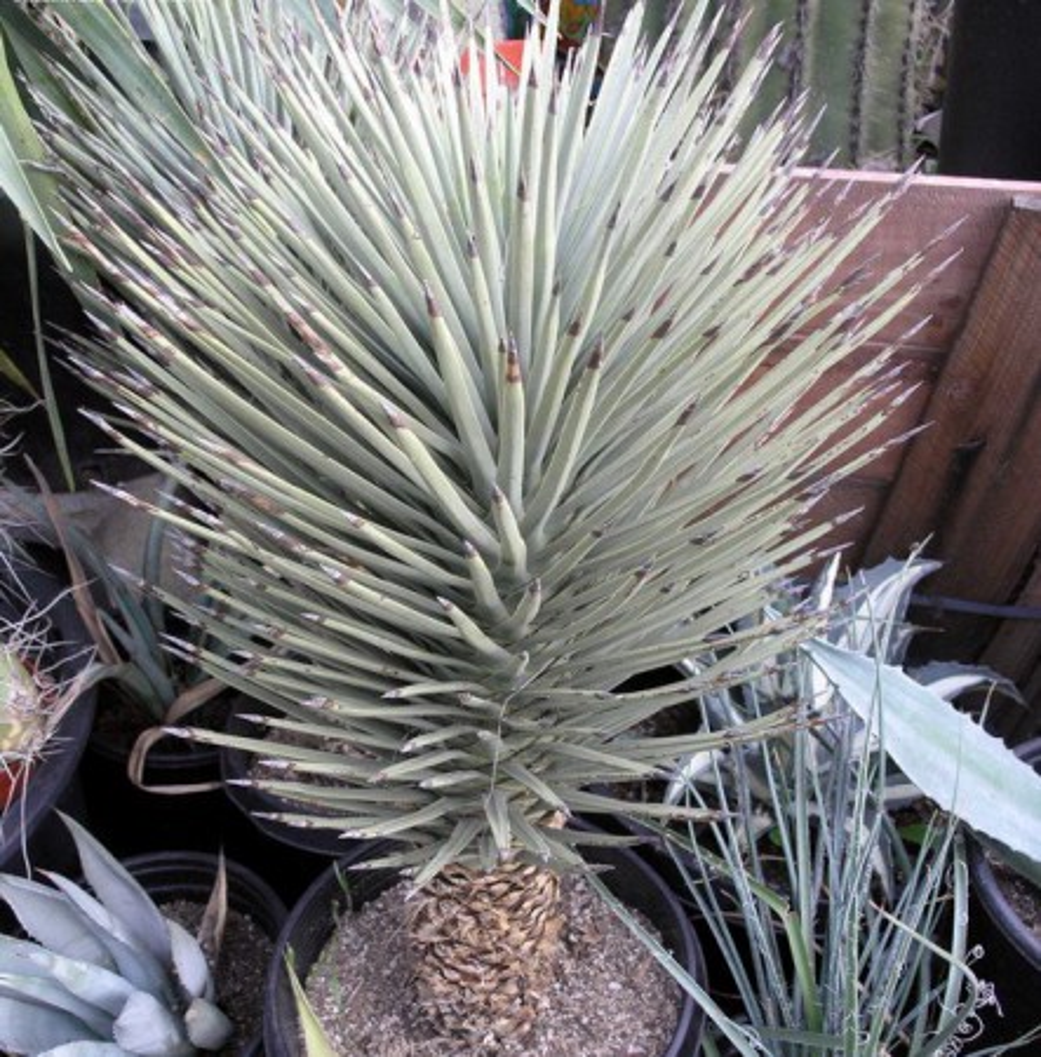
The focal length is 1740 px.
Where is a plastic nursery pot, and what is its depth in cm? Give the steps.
Pixel: (144, 806)
Opposite edges: (88, 750), (226, 839)
Size in the image = √((226 − 88)² + (839 − 750)²) = 164 px
Physical size ≈ 12.4 cm
Distance from the camera = focal length × physical size ÷ size in the image = 1740 × 12.4 ÷ 164 = 131.6 cm
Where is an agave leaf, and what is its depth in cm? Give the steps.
Pixel: (121, 893)
Opposite edges: (62, 816), (168, 961)
Size in the image = √((168 − 62)² + (961 − 816)²) = 180 px
Physical size ≈ 11.7 cm
Distance from the camera = focal length × physical size ÷ size in the image = 1740 × 11.7 ÷ 180 = 113.1 cm
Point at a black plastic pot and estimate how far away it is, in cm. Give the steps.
Pixel: (262, 802)
Opposite edges: (229, 719), (316, 874)
Size in the image = √((316 − 229)² + (874 − 719)²) = 178 px
Physical size ≈ 12.3 cm
Distance from the camera = focal length × physical size ÷ size in the image = 1740 × 12.3 ÷ 178 = 120.2 cm
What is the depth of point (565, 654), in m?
0.870
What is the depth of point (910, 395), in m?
1.247
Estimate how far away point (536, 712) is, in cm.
90.0
